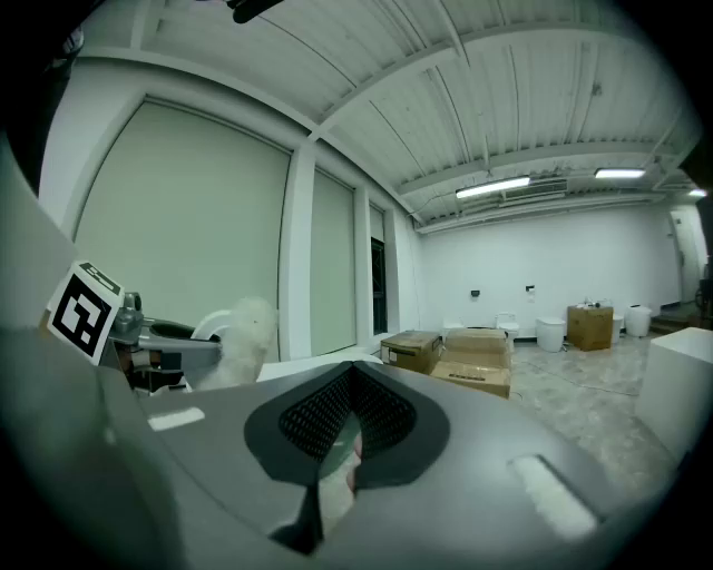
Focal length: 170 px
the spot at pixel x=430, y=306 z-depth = 344.5 cm
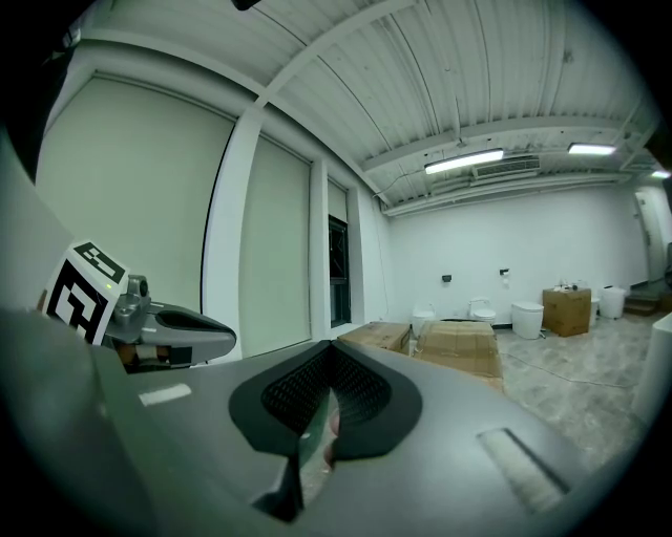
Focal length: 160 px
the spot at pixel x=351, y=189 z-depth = 241.1 cm
